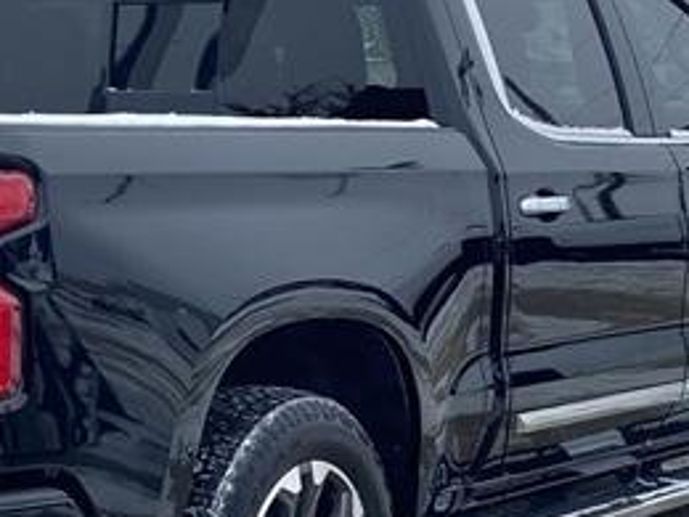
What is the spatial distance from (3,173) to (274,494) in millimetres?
1080

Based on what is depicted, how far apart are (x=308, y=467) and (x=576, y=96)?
5.64ft

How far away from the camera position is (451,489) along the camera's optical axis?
5645mm

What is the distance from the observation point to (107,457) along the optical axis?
4.46m

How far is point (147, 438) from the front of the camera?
4.54 metres

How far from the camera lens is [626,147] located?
627 cm

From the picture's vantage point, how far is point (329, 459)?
508 centimetres

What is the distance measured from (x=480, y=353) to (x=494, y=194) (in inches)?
16.2

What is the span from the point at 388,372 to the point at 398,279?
0.93 feet

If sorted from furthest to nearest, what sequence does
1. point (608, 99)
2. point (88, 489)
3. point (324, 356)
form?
point (608, 99) > point (324, 356) > point (88, 489)

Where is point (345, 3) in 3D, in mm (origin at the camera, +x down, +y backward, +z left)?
(-683, -5825, -2)

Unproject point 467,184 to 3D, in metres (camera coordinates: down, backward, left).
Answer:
(-0.19, -5.54, -0.31)

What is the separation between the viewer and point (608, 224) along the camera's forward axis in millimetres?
6090

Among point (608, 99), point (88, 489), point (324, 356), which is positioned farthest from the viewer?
point (608, 99)

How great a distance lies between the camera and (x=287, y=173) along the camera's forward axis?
4.97 m

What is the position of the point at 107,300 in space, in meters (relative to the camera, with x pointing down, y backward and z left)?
(0.09, -4.46, 0.49)

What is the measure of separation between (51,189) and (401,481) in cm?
153

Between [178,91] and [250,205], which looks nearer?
[250,205]

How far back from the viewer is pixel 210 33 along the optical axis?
19.7ft

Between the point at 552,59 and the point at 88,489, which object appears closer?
the point at 88,489

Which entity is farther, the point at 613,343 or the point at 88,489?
the point at 613,343

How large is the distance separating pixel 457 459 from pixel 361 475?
0.49m

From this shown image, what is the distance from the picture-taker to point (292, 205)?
4.98m
